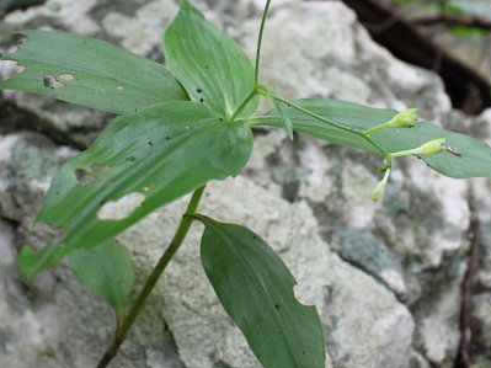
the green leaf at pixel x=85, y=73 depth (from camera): 0.385 metres.
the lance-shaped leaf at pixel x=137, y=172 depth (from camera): 0.336 metres.
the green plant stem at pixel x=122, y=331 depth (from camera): 0.406 metres.
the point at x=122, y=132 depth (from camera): 0.348 metres.
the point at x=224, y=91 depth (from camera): 0.391 metres.
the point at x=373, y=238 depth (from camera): 0.485 metres.
